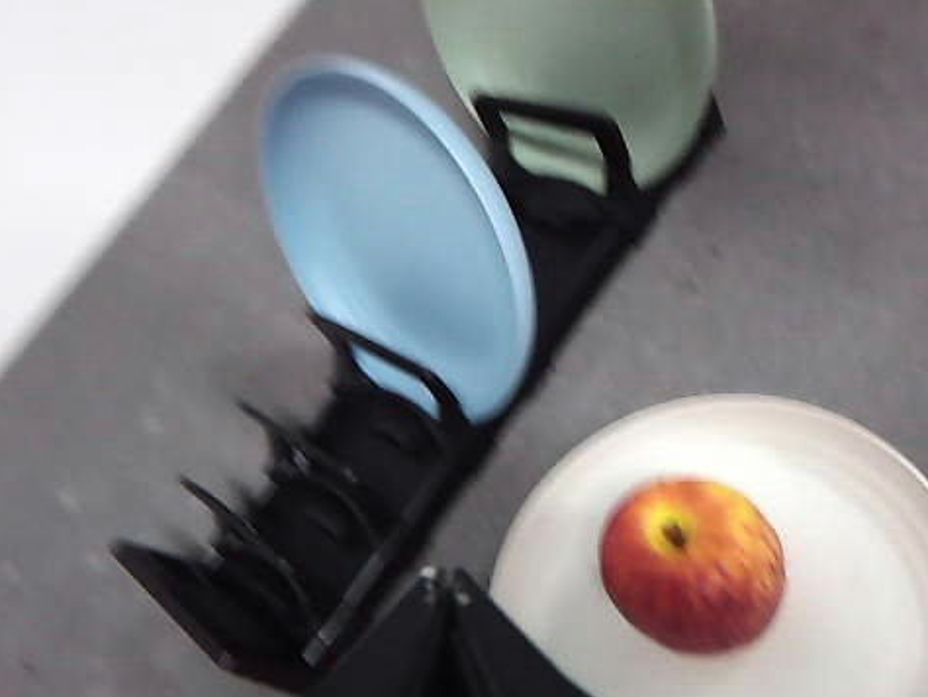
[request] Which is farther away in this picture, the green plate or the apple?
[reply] The green plate is the more distant one.
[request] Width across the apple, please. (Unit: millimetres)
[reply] Somewhere near 71 mm.
